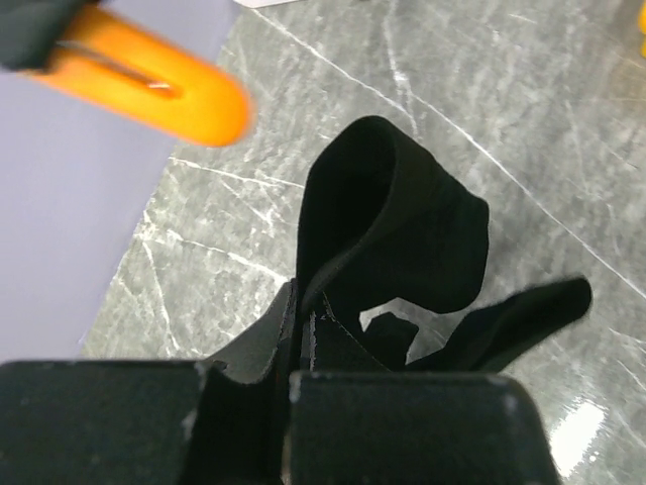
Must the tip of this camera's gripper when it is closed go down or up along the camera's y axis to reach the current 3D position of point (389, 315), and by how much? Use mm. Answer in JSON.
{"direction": "down", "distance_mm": 56}

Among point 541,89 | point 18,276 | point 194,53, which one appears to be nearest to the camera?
point 541,89

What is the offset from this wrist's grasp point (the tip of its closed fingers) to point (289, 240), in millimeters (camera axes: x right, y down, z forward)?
(-33, -23, 321)

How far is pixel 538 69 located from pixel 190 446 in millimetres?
460

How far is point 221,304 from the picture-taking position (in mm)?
496

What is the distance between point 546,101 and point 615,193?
10.8cm

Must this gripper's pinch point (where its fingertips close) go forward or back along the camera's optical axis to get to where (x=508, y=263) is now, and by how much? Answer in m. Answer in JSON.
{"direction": "forward", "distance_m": 0.225}

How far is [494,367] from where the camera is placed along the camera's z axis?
1.146 feet

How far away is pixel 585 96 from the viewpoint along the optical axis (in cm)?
36.7

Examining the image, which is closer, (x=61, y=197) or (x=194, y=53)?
(x=61, y=197)

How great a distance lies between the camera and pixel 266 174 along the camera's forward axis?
0.495m

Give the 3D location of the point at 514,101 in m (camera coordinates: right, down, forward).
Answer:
(0.193, -0.143, 0.392)

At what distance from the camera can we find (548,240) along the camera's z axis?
0.363 metres

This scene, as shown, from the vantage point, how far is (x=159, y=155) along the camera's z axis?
556 millimetres

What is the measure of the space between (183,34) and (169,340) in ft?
1.307

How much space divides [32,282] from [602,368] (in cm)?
63.0

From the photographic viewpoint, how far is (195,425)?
0.119 feet

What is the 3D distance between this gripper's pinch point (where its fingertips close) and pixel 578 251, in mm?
313

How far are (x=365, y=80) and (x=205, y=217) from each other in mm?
266

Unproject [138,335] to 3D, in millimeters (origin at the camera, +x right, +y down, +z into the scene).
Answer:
(-253, 126, 543)

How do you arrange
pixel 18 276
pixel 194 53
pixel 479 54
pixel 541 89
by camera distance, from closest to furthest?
1. pixel 541 89
2. pixel 479 54
3. pixel 18 276
4. pixel 194 53

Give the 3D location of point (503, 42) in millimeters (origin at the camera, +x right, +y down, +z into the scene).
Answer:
(187, -208, 403)

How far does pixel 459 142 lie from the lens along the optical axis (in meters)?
0.407

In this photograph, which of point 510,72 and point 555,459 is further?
point 510,72

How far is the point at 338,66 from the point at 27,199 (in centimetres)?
39.6

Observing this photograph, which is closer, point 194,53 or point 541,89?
point 541,89

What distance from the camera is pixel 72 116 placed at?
1.475 ft
